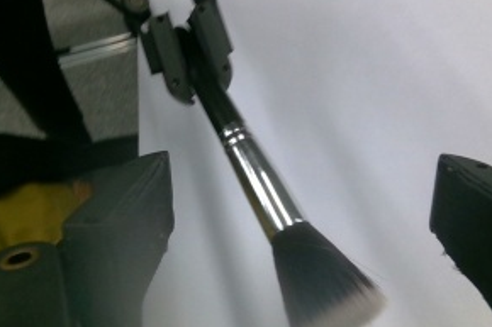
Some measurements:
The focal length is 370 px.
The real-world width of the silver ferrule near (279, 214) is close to 1.0 centimetres.
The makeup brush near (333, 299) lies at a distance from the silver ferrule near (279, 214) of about 2.8 centimetres.
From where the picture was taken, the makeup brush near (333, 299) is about 9.2 centimetres away.
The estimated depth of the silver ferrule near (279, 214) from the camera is 10.9 centimetres.
